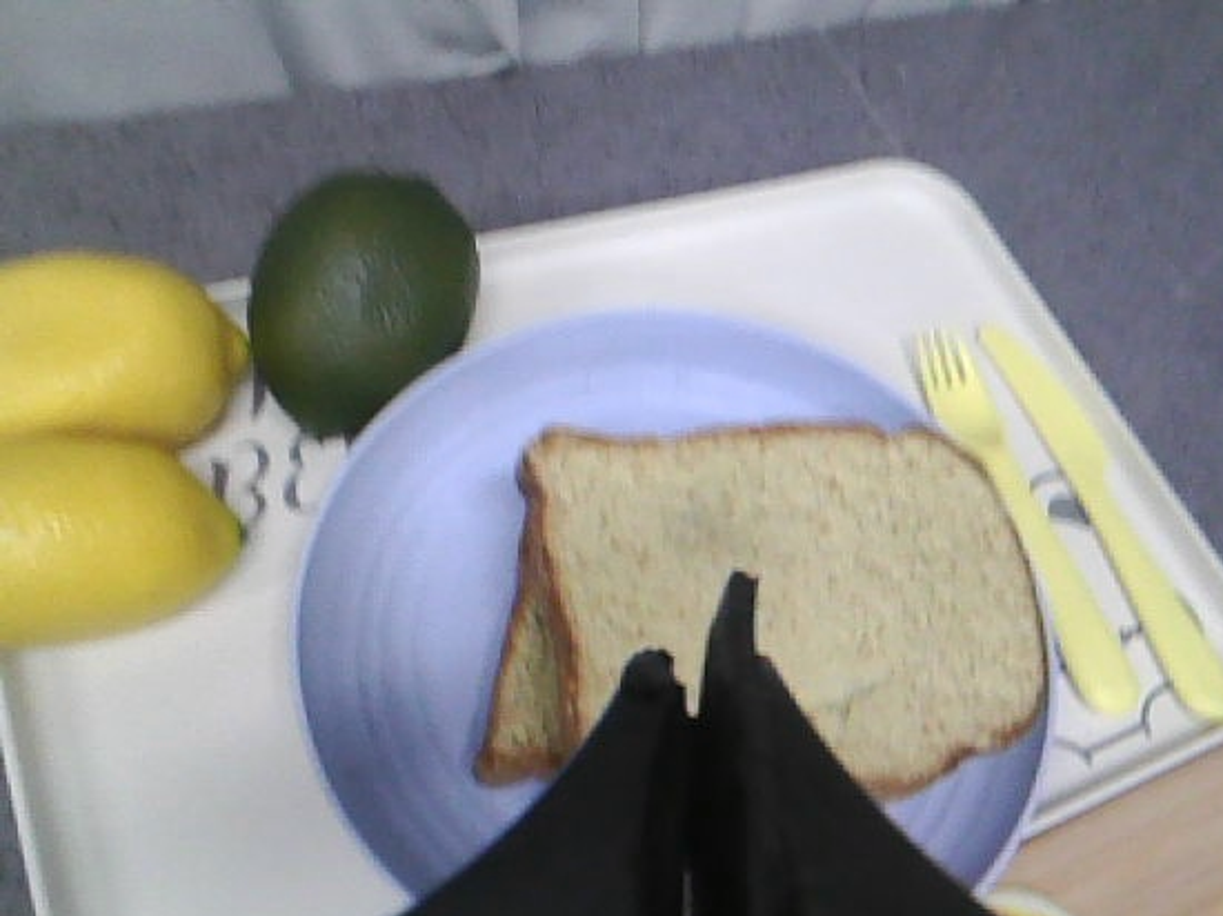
the tray at (134, 779) / the plate at (412, 603) distance (mm)	86
width of the green lime in scene (mm)	77
range the sandwich at (783, 596) to the green lime at (361, 301) (mm)	147
